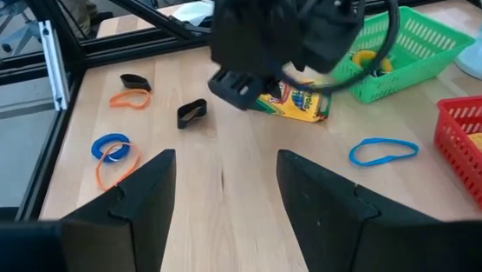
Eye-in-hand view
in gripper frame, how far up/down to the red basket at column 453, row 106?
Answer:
down by 0.041 metres
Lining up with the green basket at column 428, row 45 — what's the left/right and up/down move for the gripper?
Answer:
right by 0.311 metres; up by 0.007 metres
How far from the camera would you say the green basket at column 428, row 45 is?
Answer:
0.399 metres
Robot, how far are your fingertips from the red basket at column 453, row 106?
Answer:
0.319 metres
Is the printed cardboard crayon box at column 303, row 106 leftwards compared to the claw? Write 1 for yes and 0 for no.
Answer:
0
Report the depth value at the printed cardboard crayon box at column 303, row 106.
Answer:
0.382 metres
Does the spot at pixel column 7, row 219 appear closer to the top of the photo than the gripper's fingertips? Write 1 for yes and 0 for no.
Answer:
0
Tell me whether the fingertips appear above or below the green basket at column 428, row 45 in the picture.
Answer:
below
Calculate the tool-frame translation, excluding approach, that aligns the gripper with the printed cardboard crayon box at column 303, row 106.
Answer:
right by 0.125 metres; down by 0.069 metres
